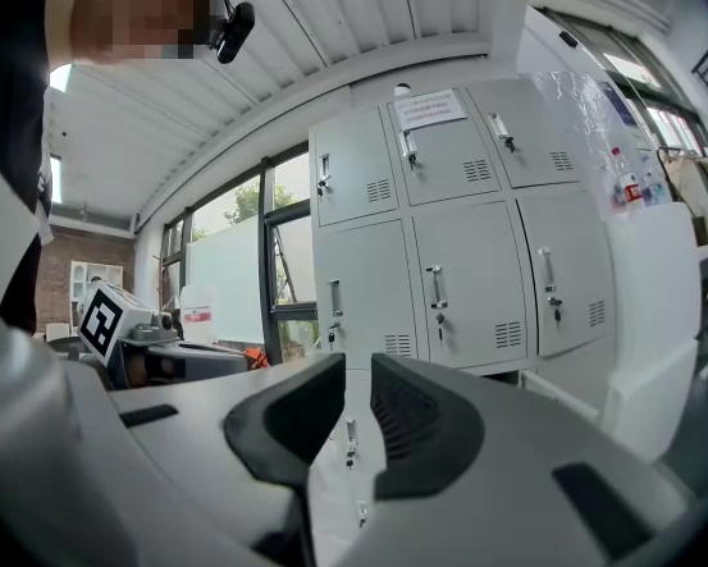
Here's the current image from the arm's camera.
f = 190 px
<question>From where the camera stands, is the surface at (487, 374) or the surface at (325, 202) closer?
A. the surface at (487, 374)
B. the surface at (325, 202)</question>
<answer>A</answer>
<question>From where the camera stands, is the surface at (350, 428) or the surface at (416, 369) closer?
A. the surface at (416, 369)
B. the surface at (350, 428)</question>
<answer>A</answer>
<question>From where the camera stands, is the surface at (421, 415) or the surface at (387, 169) closer?
A. the surface at (421, 415)
B. the surface at (387, 169)</question>
<answer>A</answer>
<question>What distance separates the surface at (227, 366) from the camera?
A. 171 mm
B. 82 mm
C. 39 mm</question>
<answer>A</answer>
